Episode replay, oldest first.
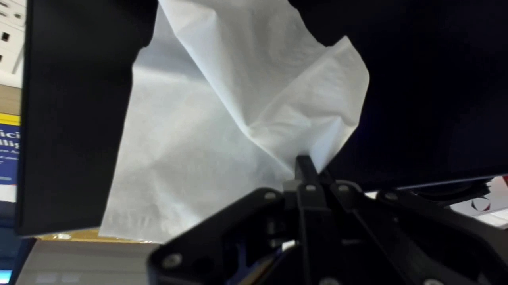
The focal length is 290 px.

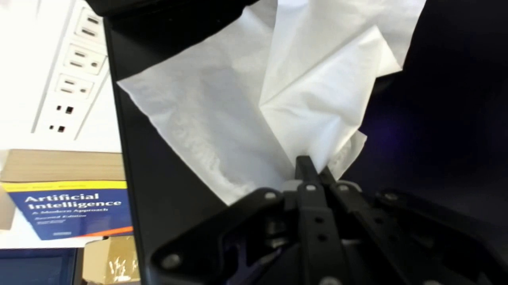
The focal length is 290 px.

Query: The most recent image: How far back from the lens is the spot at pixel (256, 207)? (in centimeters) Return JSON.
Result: {"answer_cm": 11.2}
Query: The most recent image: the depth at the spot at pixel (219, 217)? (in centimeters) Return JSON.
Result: {"answer_cm": 10.6}
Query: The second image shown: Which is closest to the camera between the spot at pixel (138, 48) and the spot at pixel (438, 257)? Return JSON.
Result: {"answer": "spot at pixel (438, 257)"}
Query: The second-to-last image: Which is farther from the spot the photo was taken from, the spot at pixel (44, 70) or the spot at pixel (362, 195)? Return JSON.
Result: {"answer": "spot at pixel (44, 70)"}
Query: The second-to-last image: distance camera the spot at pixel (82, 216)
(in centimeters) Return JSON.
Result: {"answer_cm": 22.1}
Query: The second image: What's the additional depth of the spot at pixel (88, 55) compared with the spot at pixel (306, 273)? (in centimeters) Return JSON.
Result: {"answer_cm": 17.3}
